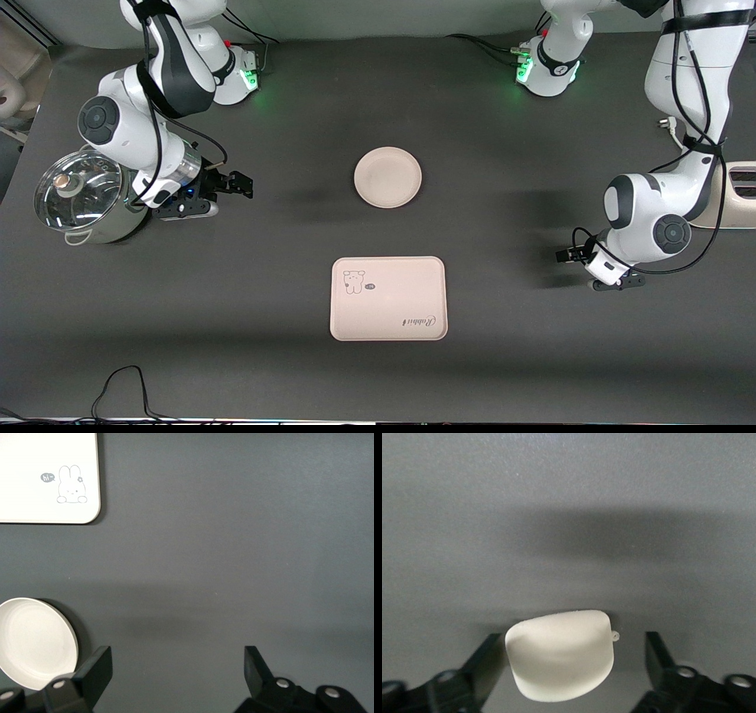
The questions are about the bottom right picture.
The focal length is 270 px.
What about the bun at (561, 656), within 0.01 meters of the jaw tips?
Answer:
No.
